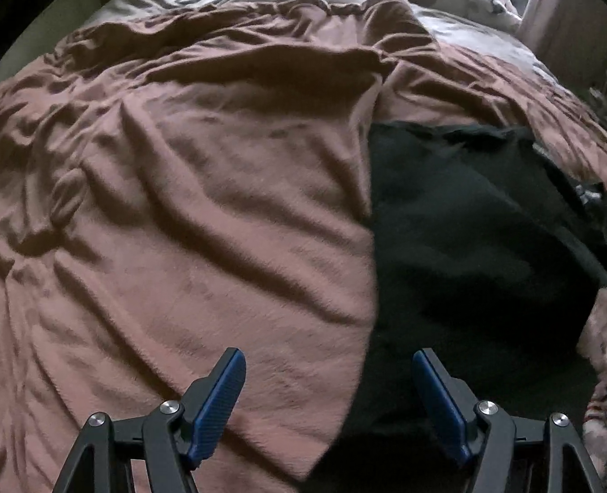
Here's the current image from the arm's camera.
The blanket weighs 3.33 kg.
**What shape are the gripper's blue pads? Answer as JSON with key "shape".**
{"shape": "rectangular"}

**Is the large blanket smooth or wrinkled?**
The large blanket is wrinkled.

**Depth estimate for the pink-brown blanket at (190, 200), please. Measure in meters.**
about 0.173 m

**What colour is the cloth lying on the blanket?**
The cloth lying on the blanket is black.

**what is distance between the black garment at (472, 245) and the pink-brown blanket at (190, 200)
Measure in meters.**
about 0.185 m

**Guess how far the black garment at (472, 245) is from the lens. Measure in meters.**
about 0.152 m

**How far is the spot at pixel (436, 296) from me, looking through this camera? Measure in meters.**
about 0.136 m

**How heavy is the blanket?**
The blanket weighs 3.33 kg.

